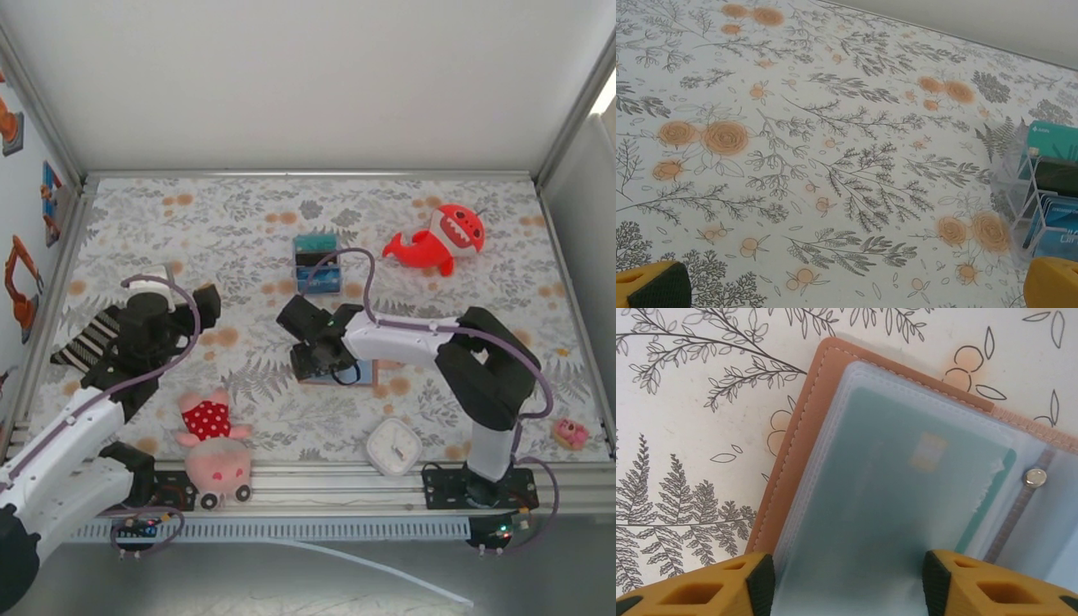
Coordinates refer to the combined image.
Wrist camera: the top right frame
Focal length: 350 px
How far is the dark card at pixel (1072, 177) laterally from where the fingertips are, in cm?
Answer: About 20.3 cm right, I think.
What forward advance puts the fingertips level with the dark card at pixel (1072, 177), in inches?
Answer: Looks like 8.3 in.
